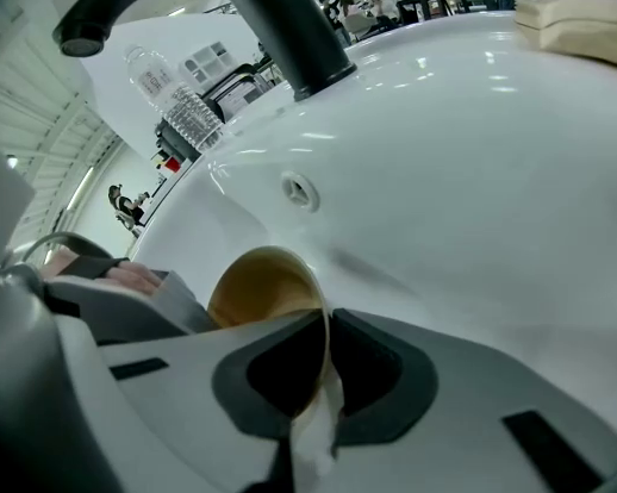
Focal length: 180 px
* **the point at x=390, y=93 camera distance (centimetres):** 5.0
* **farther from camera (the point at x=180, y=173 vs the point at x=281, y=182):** point at x=180, y=173
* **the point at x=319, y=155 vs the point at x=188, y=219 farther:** point at x=188, y=219
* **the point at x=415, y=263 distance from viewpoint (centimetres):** 7.8
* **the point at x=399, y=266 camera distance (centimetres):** 8.7
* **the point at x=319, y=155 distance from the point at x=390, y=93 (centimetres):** 4.1
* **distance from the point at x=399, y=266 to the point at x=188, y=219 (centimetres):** 24.4
